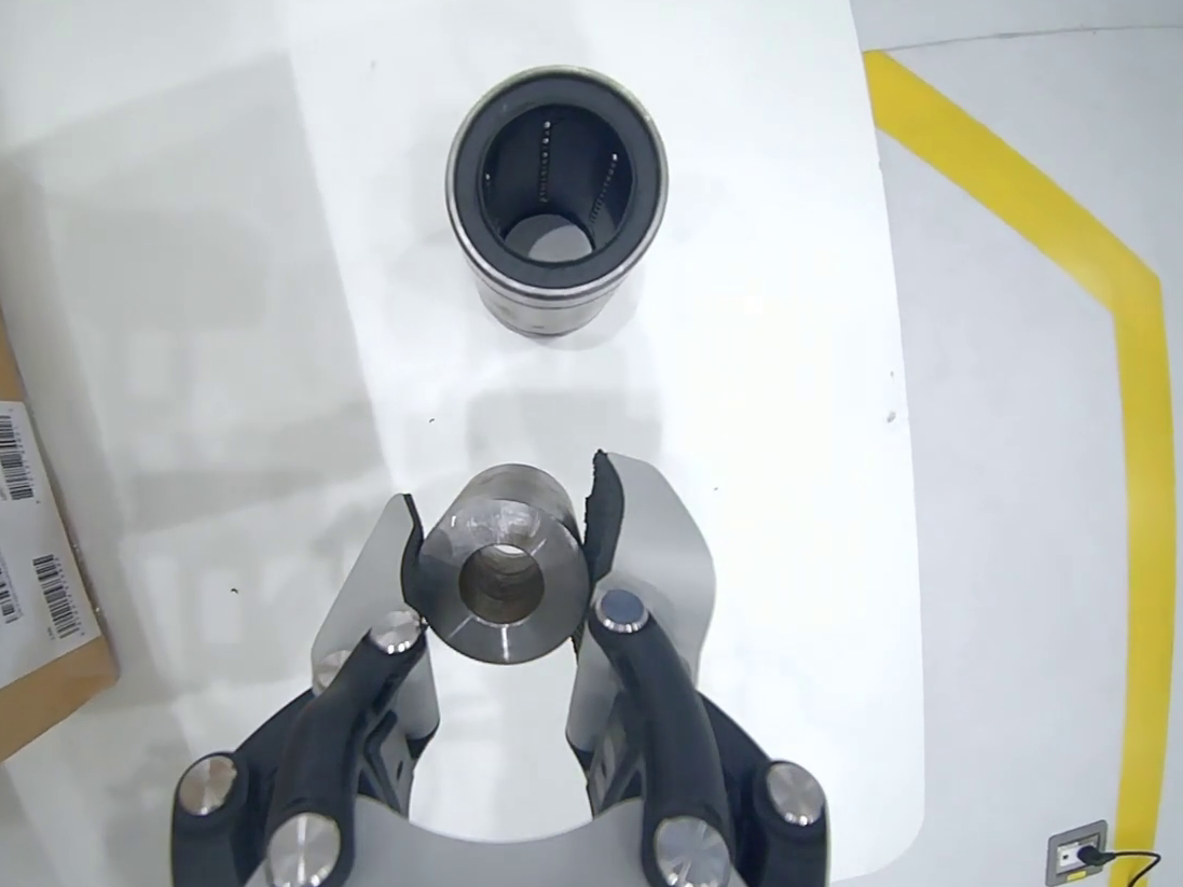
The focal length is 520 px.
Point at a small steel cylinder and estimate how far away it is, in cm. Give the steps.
Position in the image: (507, 582)
Endpoints: (418, 569), (583, 559)
Apparent span = sqrt((583 - 418)**2 + (569 - 559)**2) = 165 px
Actual span ~ 3.4 cm
Distance = focal length * actual span / apparent span = 520 * 3.4 / 165 = 10.7 cm
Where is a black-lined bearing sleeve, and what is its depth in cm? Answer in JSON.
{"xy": [556, 234], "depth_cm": 18.1}
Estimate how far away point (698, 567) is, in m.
0.090
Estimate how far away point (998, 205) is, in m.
0.692
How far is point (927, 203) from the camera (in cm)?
69.8
